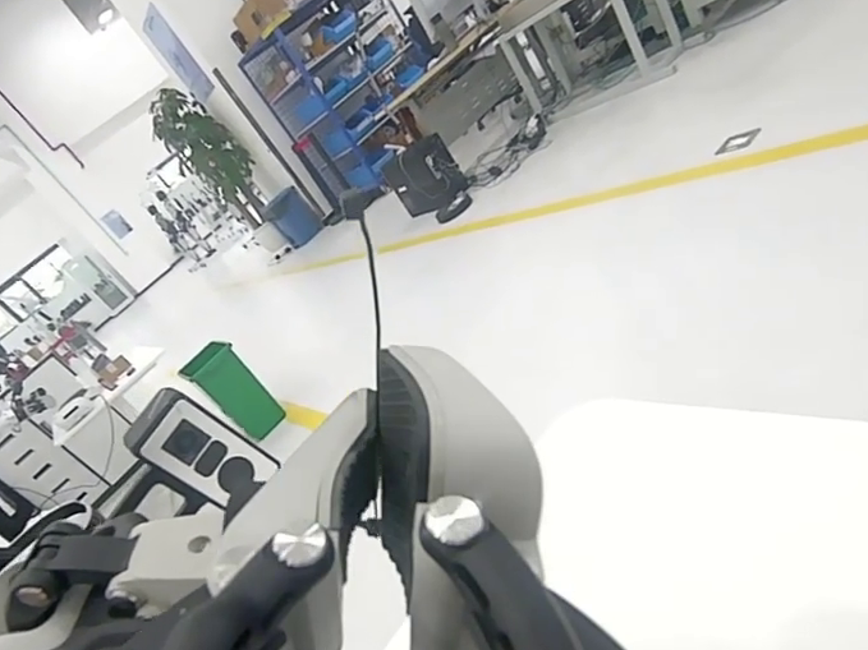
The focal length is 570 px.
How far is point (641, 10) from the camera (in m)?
3.349
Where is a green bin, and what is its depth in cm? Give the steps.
Pixel: (235, 385)
Endpoints: (198, 352), (274, 428)
Size in pixels = √((274 - 198)² + (428 - 352)²) = 107 px
Real size ≈ 49.0 cm
Distance = focal length × real size / size in pixels = 570 × 49.0 / 107 = 261.0 cm
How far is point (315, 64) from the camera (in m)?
4.452
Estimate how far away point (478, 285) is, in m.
2.543
